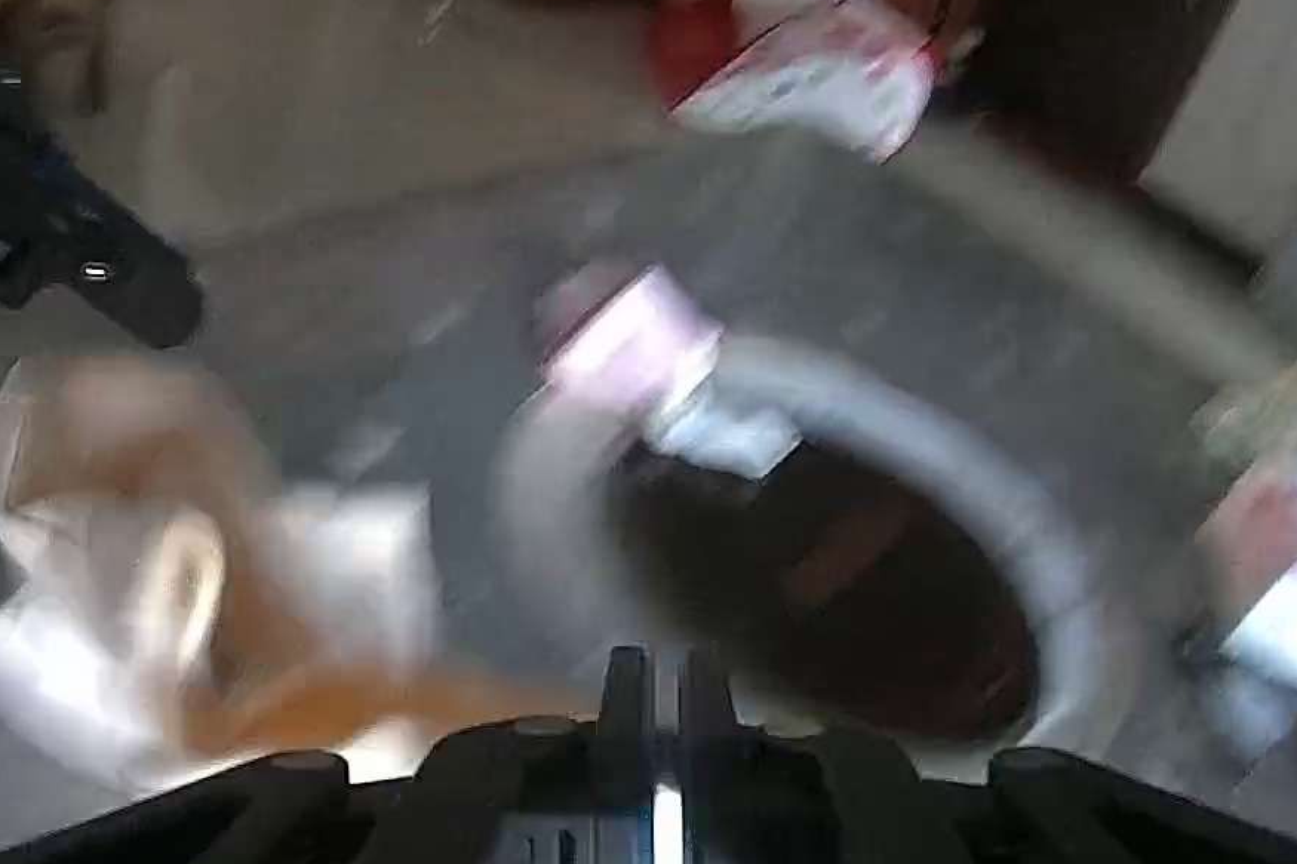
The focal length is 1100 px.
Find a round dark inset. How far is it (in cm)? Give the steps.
Pixel: (829, 577)
Edge pixels: (613, 475), (1038, 679)
Apparent span = sqrt((1038 - 613)**2 + (679 - 475)**2) = 471 px
Actual span ~ 22.4 cm
Depth = focal length * actual span / apparent span = 1100 * 22.4 / 471 = 52.3 cm
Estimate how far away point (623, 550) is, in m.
0.466
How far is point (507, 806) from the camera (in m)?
0.081
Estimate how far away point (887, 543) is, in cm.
53.8
